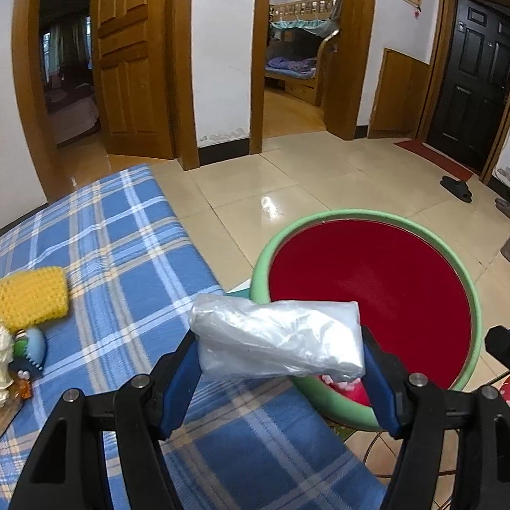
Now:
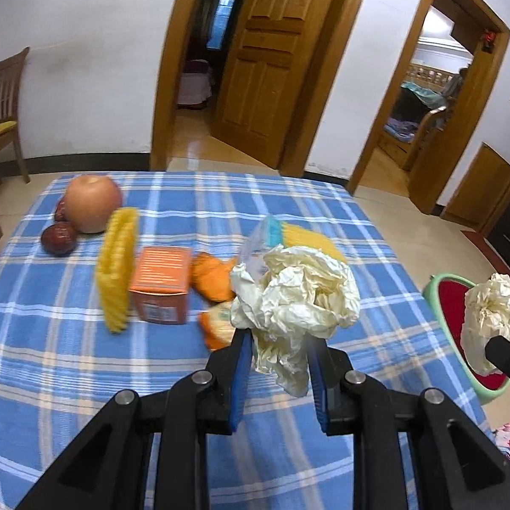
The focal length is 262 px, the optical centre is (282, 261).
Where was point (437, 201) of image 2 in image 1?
[357, 123]
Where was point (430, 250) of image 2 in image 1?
[363, 175]
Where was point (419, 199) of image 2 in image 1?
[338, 128]
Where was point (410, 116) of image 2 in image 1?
[310, 53]
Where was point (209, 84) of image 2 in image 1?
[94, 104]
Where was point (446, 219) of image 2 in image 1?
[374, 137]
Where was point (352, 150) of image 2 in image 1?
[240, 107]
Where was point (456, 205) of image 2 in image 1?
[379, 120]
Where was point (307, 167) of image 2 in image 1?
[199, 143]
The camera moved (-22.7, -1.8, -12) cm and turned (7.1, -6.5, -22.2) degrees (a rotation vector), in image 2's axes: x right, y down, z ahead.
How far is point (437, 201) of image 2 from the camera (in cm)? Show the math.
In image 1: (357, 123)
Lens distortion: too large to triangulate
Depth ≈ 208.4 cm
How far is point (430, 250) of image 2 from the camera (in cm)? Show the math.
In image 1: (363, 175)
Lens distortion: too large to triangulate
Depth ≈ 165.4 cm
